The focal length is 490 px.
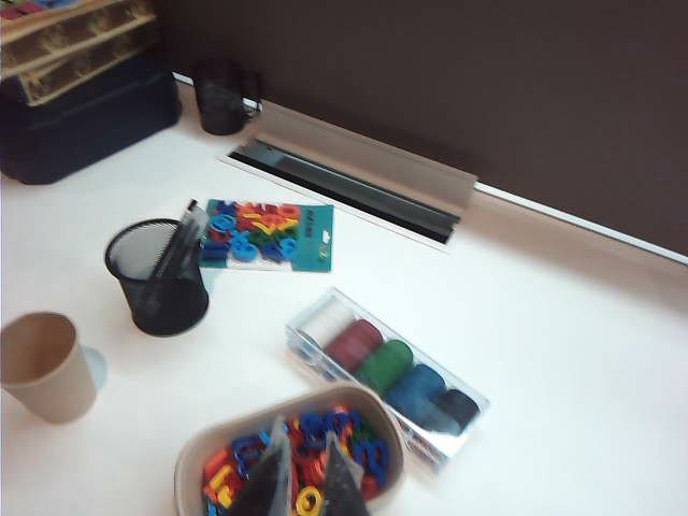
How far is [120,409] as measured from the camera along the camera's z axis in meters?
0.477

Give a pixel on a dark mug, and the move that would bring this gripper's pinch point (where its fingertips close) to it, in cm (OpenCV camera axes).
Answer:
(220, 96), offset (-19.3, -28.7, 67.0)

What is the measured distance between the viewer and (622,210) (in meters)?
0.656

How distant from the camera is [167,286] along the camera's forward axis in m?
0.487

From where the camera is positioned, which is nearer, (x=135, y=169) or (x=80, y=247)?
(x=80, y=247)

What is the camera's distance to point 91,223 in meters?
0.647

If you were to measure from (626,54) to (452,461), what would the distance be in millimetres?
468

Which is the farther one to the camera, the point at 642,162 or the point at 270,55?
the point at 270,55

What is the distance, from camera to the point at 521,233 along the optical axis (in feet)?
2.289

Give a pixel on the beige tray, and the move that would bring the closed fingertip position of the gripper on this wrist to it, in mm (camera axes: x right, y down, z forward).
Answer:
(188, 466), offset (-124, 135, 309)

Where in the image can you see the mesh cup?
(162, 282)

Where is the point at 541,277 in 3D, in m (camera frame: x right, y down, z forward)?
(0.249, 0.028, 0.640)

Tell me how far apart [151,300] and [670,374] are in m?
0.570

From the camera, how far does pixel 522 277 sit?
0.637m

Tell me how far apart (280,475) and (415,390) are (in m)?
0.406

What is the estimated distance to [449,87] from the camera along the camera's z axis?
2.153ft

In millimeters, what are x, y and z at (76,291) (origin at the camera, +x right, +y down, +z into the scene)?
(-316, 41, 569)

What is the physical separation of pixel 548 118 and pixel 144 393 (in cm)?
56.7

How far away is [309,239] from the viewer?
65.5cm

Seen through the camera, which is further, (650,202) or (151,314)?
(650,202)
